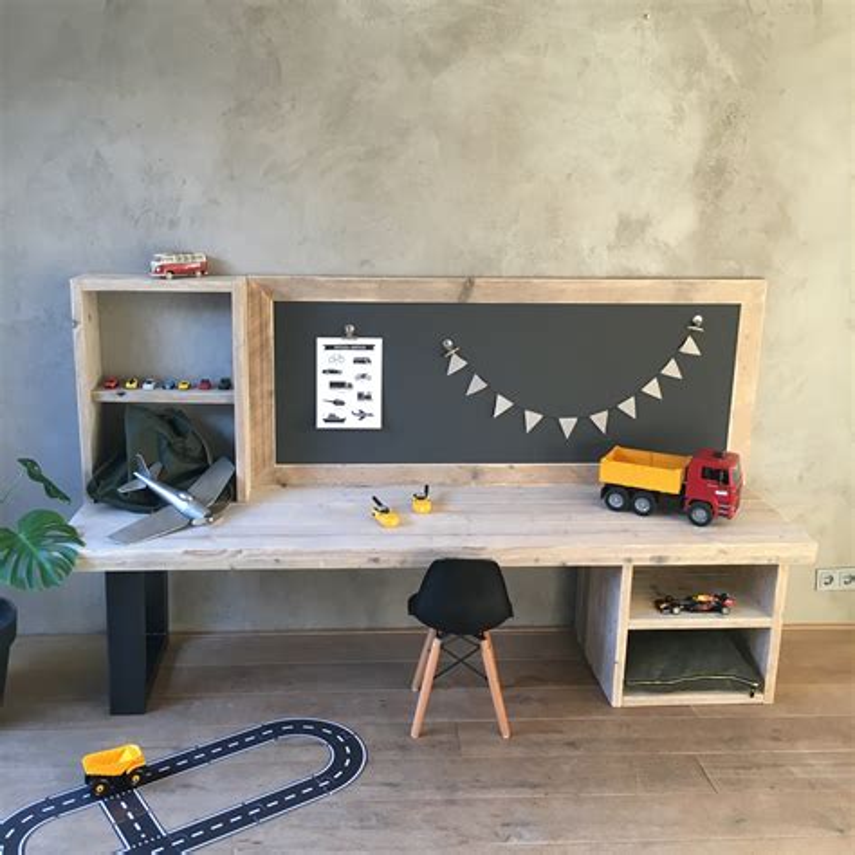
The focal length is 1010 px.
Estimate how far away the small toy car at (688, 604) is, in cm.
301.4
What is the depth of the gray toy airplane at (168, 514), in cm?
286.3
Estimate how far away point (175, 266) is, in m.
2.945
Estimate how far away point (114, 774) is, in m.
2.545
